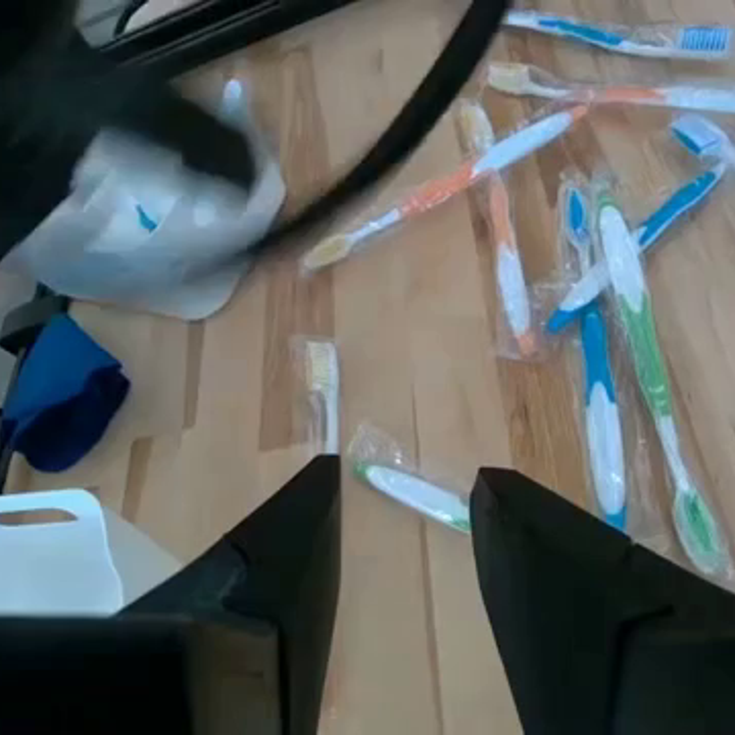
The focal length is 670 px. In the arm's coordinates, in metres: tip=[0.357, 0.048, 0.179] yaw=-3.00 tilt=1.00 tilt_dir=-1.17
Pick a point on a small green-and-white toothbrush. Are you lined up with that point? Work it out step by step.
Small green-and-white toothbrush: at (397, 491)
Going straight down, the gripper lands at: (554, 672)
Gap right in the picture ≈ -0.058 m
Gap up in the picture ≈ 0.082 m
Picture right, in the arm's axes = (cos(yaw), sin(yaw)) = (cos(-3.00), sin(-3.00)) = (-0.990, -0.141)
Picture up, in the arm's axes = (-sin(yaw), cos(yaw)) = (0.141, -0.990)
Move = gap right * picture right + gap up * picture up = -0.058 * (-0.990, -0.141) + 0.082 * (0.141, -0.990) = (0.069, -0.073) m
New position = tip + move = (0.357, 0.048) + (0.069, -0.073) = (0.426, -0.025) m
Length of the move = sqrt(0.069^2 + (-0.073)^2) = 0.100 m
Lined up (within 0.02 m)? 0.100 >= 0.02, so no
